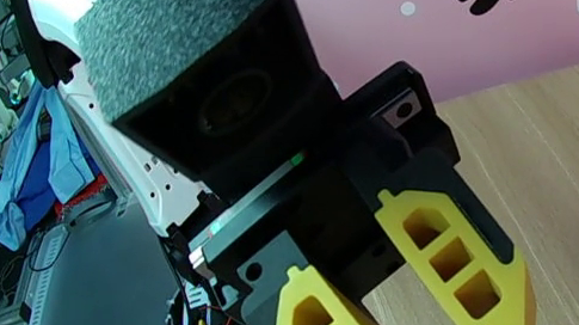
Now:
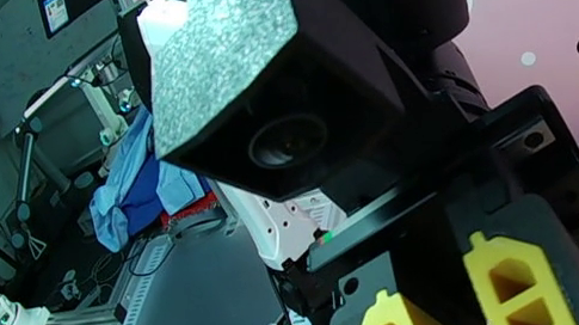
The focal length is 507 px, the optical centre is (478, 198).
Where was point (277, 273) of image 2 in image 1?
[165, 241]
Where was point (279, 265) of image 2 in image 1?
[164, 231]
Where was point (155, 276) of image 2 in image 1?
[54, 269]
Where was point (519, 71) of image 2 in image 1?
[399, 23]
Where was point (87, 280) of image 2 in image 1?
out of view
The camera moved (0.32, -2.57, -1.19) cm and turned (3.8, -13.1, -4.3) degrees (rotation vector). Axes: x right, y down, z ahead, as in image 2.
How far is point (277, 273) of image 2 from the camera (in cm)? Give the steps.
In image 1: (165, 241)
Lens distortion: too large to triangulate
Estimated depth ≈ 49.2 cm
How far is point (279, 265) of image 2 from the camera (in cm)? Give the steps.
In image 1: (164, 231)
Lens distortion: too large to triangulate
Estimated depth ≈ 46.9 cm
